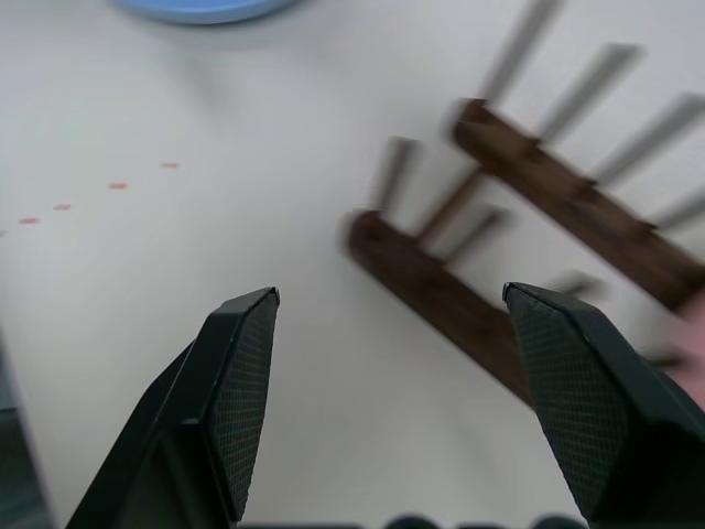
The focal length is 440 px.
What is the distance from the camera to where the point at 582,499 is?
0.07m

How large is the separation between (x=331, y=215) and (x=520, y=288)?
146 mm

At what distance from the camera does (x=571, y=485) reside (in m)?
0.08

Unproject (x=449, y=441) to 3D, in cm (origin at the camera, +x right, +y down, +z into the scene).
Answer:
(4.9, 8.4, 20.7)

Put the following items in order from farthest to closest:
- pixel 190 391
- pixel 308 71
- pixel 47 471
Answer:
pixel 308 71, pixel 47 471, pixel 190 391

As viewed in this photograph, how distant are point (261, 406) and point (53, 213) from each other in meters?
0.20

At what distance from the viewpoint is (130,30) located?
0.847 feet

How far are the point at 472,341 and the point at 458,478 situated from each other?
65 mm

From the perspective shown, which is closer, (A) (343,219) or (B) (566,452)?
(B) (566,452)

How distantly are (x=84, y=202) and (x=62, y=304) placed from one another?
54mm

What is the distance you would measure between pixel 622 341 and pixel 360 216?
6.73 inches

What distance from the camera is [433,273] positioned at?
0.23 meters

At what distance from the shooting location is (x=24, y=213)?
0.724ft

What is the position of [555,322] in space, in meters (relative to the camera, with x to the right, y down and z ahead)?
(0.039, 0.011, 0.082)

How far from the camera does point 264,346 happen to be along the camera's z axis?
3.59 inches

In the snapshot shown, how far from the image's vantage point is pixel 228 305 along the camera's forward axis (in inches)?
3.43

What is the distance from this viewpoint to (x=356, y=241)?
8.97 inches

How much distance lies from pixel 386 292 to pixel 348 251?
29mm

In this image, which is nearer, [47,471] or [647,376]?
[647,376]

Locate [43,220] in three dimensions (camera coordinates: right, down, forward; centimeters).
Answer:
(-15.6, -2.3, 22.0)

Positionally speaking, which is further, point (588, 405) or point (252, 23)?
point (252, 23)

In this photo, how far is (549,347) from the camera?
0.279ft

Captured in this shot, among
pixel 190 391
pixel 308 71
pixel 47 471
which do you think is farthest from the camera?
pixel 308 71
